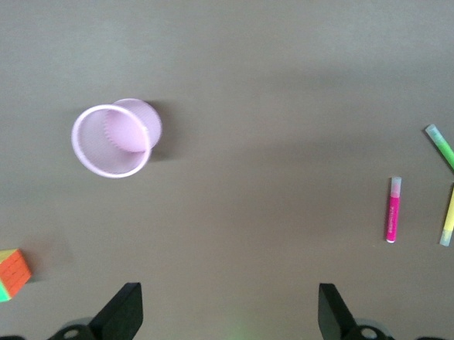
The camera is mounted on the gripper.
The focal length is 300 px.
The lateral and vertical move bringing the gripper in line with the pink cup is 188 millimeters to the left and 116 millimeters up.
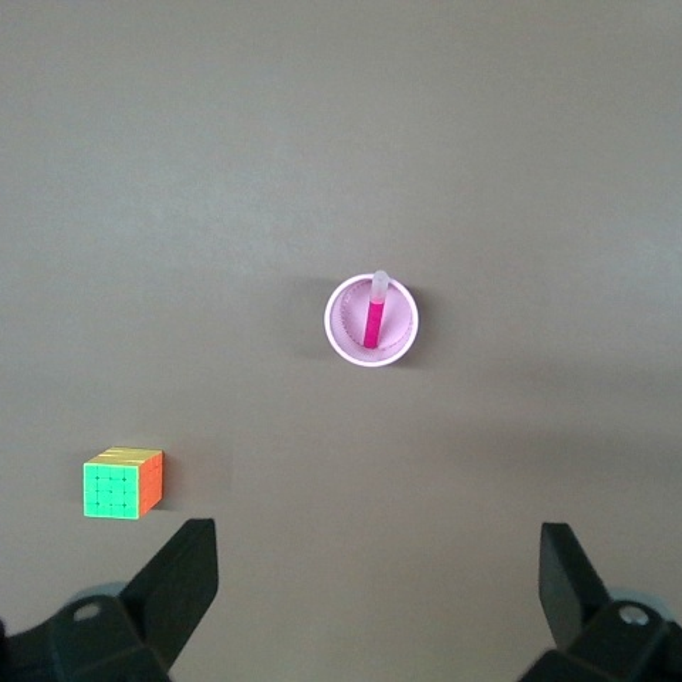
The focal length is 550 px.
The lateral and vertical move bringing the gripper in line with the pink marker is 23 millimeters to the left and 90 millimeters up.
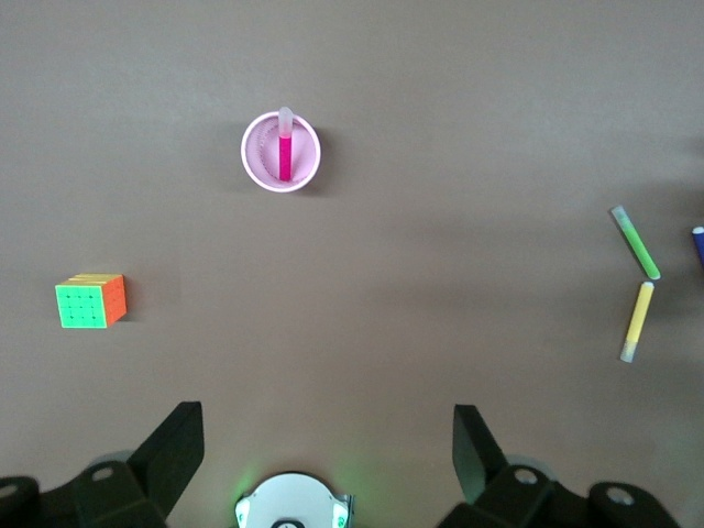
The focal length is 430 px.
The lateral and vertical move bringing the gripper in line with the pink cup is 118 millimeters to the left and 169 millimeters up.
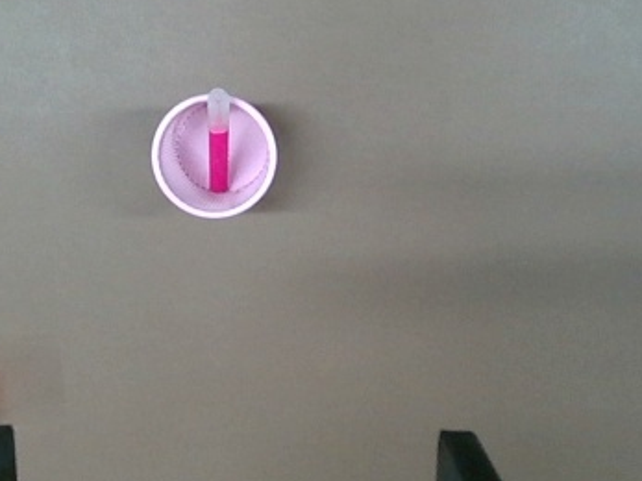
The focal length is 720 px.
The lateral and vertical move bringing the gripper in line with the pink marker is 27 millimeters to the left and 103 millimeters up.
